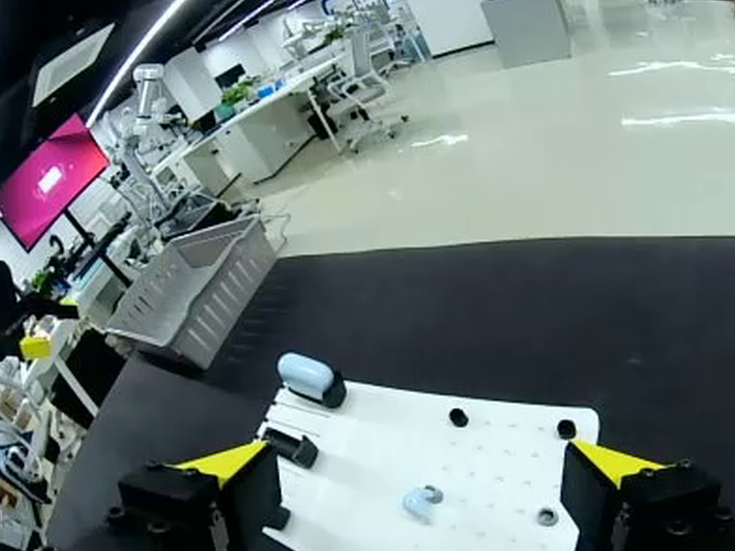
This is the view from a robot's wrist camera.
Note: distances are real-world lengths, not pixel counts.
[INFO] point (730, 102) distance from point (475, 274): 2583 mm
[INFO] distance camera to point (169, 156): 4140 mm
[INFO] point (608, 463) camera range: 77 mm
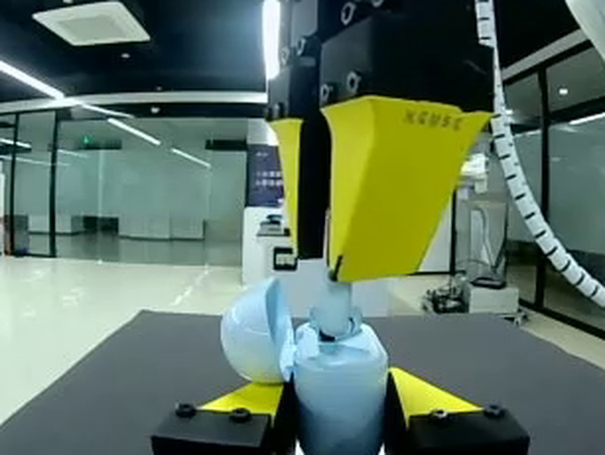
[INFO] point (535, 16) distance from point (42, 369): 4060 mm
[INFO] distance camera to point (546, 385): 408 mm
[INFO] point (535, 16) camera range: 2604 mm
